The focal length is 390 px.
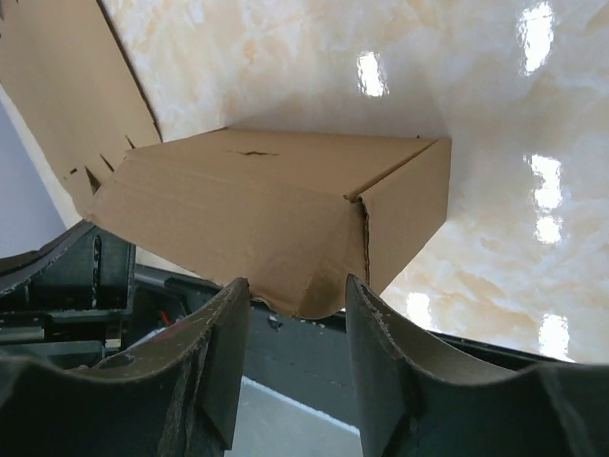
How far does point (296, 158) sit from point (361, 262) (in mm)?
71

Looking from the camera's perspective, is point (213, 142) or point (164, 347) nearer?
point (164, 347)

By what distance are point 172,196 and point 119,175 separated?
0.06m

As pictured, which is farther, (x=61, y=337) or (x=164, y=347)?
(x=61, y=337)

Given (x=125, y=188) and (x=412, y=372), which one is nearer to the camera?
(x=412, y=372)

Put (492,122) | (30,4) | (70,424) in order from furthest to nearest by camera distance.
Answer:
(30,4), (492,122), (70,424)

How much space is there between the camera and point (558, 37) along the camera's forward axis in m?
0.16

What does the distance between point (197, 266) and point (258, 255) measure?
1.24 inches

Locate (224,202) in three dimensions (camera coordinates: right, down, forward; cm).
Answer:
(-3.7, -1.2, 18.1)

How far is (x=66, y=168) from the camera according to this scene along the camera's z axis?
546 millimetres

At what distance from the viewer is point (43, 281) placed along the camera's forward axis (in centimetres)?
25.3

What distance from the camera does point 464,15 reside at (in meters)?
0.18

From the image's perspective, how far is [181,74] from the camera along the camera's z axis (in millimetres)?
323

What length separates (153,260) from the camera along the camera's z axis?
0.53m

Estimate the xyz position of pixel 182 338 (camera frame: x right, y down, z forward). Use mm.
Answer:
(-27, 24, 86)

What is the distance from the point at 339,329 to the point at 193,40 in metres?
0.26

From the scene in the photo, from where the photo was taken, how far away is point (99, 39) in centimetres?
36.4

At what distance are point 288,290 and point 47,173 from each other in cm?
66.2

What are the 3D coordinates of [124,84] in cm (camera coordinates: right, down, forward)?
(-17.1, -13.7, 37.1)

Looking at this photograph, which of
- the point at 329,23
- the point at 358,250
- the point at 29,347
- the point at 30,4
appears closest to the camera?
the point at 358,250

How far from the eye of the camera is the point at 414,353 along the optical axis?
0.08 meters

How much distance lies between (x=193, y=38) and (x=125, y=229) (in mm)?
169

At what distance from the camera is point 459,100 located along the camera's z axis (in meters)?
0.20
